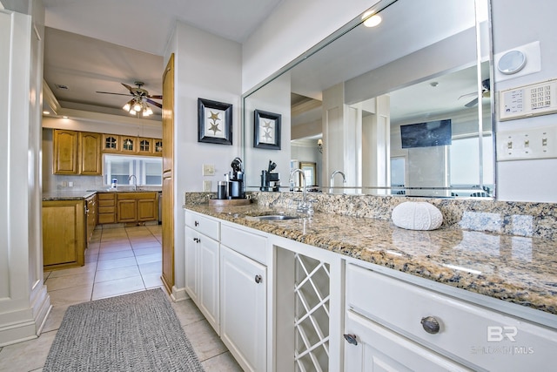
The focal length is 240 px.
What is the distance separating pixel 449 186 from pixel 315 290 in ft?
2.43

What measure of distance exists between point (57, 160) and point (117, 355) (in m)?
5.44

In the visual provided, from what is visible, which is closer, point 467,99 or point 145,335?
point 467,99

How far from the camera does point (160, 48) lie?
8.61ft

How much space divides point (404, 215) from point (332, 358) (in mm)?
587

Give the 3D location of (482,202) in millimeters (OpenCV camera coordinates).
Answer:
(773, 63, 913)

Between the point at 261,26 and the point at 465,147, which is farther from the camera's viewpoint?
the point at 261,26

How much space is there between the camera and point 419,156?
1.18 m

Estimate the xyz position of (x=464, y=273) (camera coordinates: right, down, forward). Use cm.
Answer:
(37, 17, 48)

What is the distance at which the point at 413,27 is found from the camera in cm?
121

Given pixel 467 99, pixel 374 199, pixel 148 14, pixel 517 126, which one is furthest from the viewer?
pixel 148 14

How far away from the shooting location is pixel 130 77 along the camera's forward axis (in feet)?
12.5

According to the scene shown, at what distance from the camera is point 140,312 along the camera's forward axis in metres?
1.96

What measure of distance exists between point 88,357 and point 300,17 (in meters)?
2.63

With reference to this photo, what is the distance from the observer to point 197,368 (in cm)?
137

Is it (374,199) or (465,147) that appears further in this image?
(374,199)

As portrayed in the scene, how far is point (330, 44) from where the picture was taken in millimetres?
1596

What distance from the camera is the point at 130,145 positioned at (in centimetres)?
596

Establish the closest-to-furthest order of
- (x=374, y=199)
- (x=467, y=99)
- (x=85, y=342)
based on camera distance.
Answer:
(x=467, y=99) → (x=374, y=199) → (x=85, y=342)

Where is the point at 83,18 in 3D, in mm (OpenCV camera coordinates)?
(-1727, -1484, 2141)

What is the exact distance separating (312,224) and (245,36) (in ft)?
7.19

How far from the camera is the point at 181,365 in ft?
4.54

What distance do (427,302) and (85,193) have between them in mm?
4818
